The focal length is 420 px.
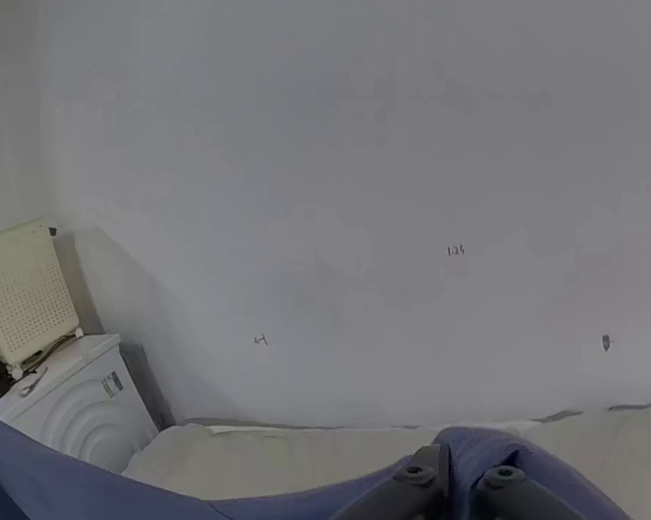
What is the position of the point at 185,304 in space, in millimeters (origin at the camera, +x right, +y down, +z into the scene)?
(-483, 145, 1409)

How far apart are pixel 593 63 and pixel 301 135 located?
27.80 inches

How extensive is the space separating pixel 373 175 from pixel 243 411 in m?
0.960

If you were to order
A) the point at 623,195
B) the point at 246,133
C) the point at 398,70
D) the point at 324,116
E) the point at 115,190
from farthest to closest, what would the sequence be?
the point at 115,190 → the point at 246,133 → the point at 324,116 → the point at 398,70 → the point at 623,195

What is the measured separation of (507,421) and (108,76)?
5.583ft

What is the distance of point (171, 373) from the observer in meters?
1.573

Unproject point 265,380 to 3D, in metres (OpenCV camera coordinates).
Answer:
(-0.208, 0.386, 1.344)

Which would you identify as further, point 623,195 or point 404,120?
point 404,120

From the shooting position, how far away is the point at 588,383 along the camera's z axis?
0.879 metres

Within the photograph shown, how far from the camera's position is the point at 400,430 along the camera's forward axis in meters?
1.048

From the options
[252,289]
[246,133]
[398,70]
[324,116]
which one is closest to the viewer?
[398,70]

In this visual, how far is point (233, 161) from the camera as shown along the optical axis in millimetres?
1155

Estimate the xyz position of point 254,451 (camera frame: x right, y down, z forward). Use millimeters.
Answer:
(-231, 539, 1140)

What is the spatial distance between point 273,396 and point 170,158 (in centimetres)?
81.2

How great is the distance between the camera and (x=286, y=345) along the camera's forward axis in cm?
125.3

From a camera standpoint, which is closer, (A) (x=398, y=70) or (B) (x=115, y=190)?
(A) (x=398, y=70)

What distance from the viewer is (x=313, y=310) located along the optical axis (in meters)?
1.172

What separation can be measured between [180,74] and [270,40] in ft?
1.092

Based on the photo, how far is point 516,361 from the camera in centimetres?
95.0

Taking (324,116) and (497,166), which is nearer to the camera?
(497,166)

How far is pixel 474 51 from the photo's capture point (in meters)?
0.799

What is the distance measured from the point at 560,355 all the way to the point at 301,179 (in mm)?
793

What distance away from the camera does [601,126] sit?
28.34 inches
